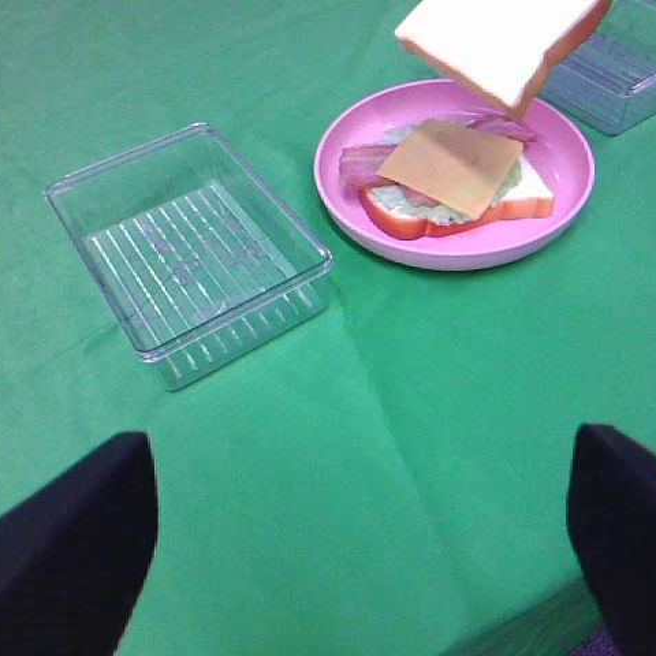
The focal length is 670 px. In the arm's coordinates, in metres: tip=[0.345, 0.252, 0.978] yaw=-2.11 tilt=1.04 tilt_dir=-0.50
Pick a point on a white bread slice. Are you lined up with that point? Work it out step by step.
White bread slice: pixel (496, 47)
Where the gripper would land if it went straight down: below the image
Gap right in the image ≈ 0.080 m
Gap up in the image ≈ 0.322 m
Image right, in the arm's axes = (cos(yaw), sin(yaw)) = (cos(-2.11), sin(-2.11)) = (-0.513, -0.858)
Image up, in the arm's axes = (-sin(yaw), cos(yaw)) = (0.858, -0.513)
Move = gap right · image right + gap up · image up = 0.080 · (-0.513, -0.858) + 0.322 · (0.858, -0.513) = (0.235, -0.234) m
Goal = tip + move = (0.345, 0.252) + (0.235, -0.234) = (0.580, 0.018) m
Distance to move = √(0.235² + (-0.234)²) = 0.332 m
Lined up (within 0.02 m)? 0.332 ≥ 0.02, so no
